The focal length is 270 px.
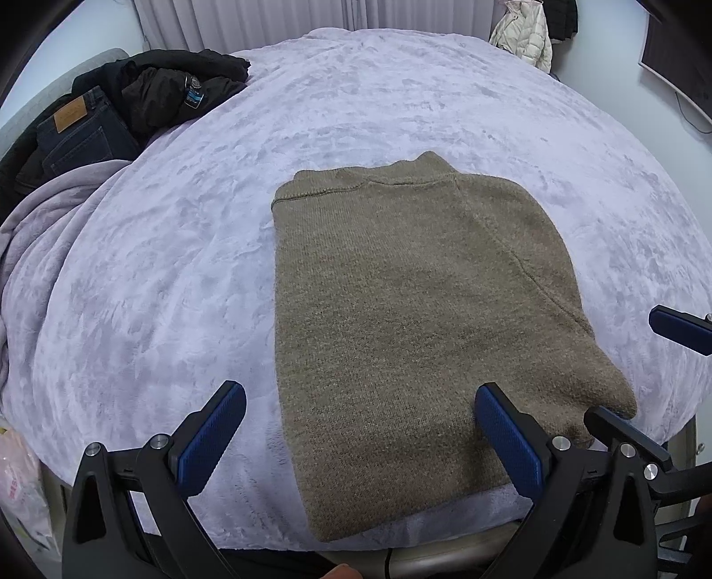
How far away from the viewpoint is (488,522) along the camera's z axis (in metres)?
0.131

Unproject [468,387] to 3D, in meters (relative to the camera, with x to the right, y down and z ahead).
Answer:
(0.055, 0.041, 0.124)

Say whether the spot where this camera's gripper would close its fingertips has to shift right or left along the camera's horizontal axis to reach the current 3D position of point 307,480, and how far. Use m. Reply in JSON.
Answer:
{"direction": "left", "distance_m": 0.024}

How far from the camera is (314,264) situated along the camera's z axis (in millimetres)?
168

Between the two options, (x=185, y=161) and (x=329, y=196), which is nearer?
(x=329, y=196)

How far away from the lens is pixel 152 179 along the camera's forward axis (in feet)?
1.093

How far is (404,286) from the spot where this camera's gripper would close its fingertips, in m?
0.059

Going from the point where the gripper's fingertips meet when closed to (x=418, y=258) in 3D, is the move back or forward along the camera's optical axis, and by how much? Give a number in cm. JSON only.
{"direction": "forward", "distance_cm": 3.7}

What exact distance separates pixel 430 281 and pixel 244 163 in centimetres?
30.2

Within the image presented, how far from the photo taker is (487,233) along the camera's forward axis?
175mm

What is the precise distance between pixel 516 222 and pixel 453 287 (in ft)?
0.289

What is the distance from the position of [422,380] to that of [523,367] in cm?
5.8

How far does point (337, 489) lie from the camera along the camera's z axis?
0.350ft

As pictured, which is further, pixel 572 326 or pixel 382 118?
pixel 382 118

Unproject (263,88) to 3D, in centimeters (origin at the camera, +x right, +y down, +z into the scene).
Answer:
(-22.4, -51.1, 47.3)

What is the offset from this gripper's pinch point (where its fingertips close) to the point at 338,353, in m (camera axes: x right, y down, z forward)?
(-0.009, -0.010, 0.007)

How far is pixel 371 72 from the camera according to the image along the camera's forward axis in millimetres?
458

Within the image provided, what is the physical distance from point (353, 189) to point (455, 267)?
0.391ft

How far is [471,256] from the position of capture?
6.55 inches

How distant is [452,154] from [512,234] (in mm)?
180

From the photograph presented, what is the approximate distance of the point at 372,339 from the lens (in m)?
0.141

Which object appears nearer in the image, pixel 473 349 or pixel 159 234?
pixel 473 349

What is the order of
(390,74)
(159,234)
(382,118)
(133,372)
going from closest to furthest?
(133,372) < (159,234) < (382,118) < (390,74)

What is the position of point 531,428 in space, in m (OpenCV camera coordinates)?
(0.057, 0.041, 0.070)

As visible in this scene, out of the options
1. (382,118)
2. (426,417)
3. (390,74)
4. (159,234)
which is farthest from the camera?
(390,74)

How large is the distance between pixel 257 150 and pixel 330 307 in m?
0.301

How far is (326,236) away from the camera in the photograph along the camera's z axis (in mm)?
184
